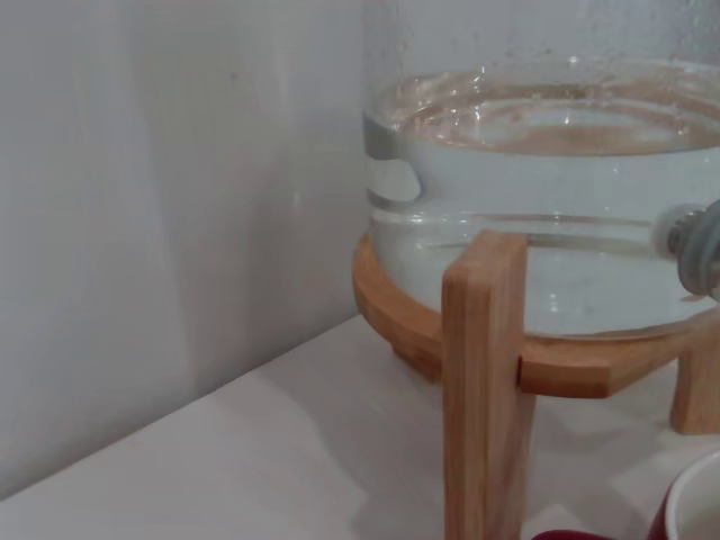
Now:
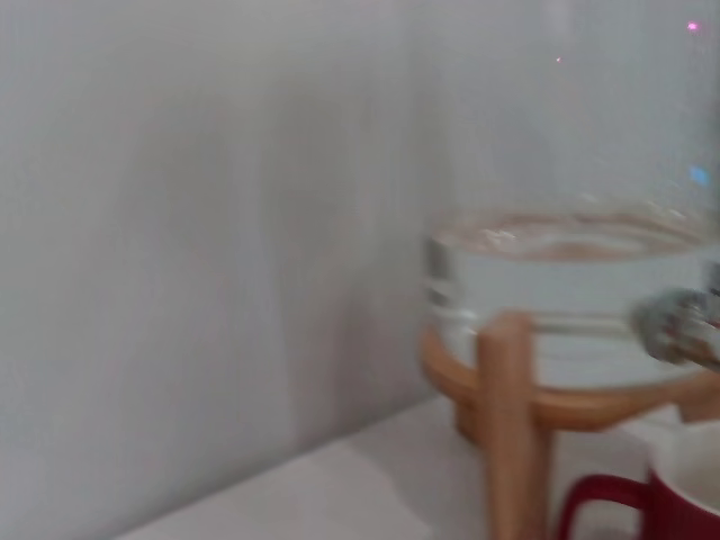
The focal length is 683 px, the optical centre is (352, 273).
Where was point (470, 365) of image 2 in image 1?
[429, 303]
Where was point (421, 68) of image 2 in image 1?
out of view
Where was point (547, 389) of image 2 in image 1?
[535, 339]
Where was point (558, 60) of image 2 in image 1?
out of view
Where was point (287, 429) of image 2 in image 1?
[181, 365]
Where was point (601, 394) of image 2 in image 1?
[612, 344]
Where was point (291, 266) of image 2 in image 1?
[173, 154]
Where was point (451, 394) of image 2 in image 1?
[400, 342]
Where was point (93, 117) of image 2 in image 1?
out of view
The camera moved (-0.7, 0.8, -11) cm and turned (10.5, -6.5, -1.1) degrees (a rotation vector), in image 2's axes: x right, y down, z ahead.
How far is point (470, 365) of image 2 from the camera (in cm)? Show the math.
Match in image 1: (429, 303)
Lens distortion: small
Without the rotation = (429, 303) rotated by (-10.5, 6.5, 1.1) degrees = (510, 435)
Shift in y = 435 - 365 = 70 px
Pixels from centre = 435 - 273 = 162 px
Depth = (focal length × move down - pixels from centre × move ahead) / shift = (683 × 0.8 - 162 × (-11)) / 70 = (546.4 - (-1782)) / 70 = 2328.4 / 70 = 33.3 cm
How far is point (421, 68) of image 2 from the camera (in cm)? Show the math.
Match in image 1: out of view, so can't triangulate
Estimated depth ≈ 47.5 cm
